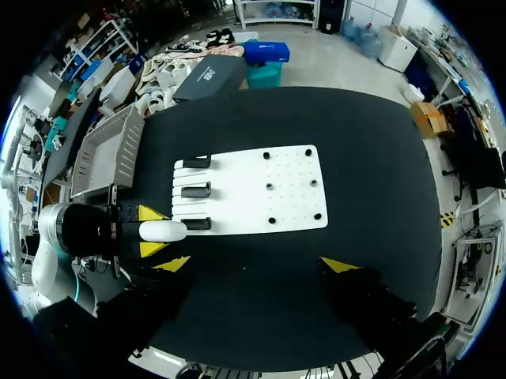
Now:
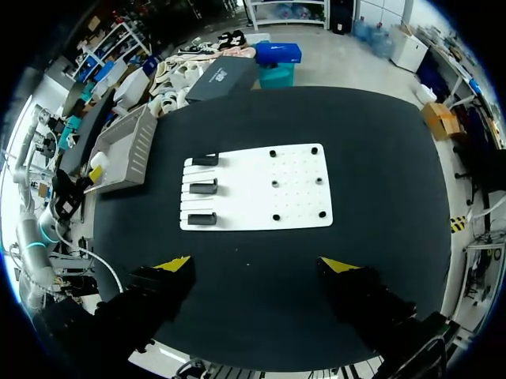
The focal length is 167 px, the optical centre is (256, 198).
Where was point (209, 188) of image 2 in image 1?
[201, 191]
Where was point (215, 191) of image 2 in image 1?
[208, 195]
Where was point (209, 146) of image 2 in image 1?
[199, 148]
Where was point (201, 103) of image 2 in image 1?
[189, 103]
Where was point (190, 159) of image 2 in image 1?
[180, 162]
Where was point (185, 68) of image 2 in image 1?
[172, 66]
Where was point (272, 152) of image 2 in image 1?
[266, 154]
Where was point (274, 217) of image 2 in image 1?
[270, 220]
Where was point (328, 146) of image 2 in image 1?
[322, 147]
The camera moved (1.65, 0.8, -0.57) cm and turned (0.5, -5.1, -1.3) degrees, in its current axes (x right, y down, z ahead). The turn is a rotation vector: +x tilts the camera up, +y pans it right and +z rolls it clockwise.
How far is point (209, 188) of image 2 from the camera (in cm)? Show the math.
Same point in image 1: (201, 191)
Lens distortion: small
Corrected for the turn = (201, 191) rotated by (-0.5, 5.1, 1.3) degrees = (217, 192)
Shift in x = 217 − 209 = 8 px, too small to triangulate
Estimated depth ≈ 30.2 cm
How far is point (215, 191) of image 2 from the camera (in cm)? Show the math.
Same point in image 1: (208, 195)
Lens distortion: small
Corrected for the turn = (208, 195) rotated by (-0.5, 5.1, 1.3) degrees = (224, 196)
Shift in x = 224 − 215 = 9 px, too small to triangulate
Estimated depth ≈ 30.8 cm
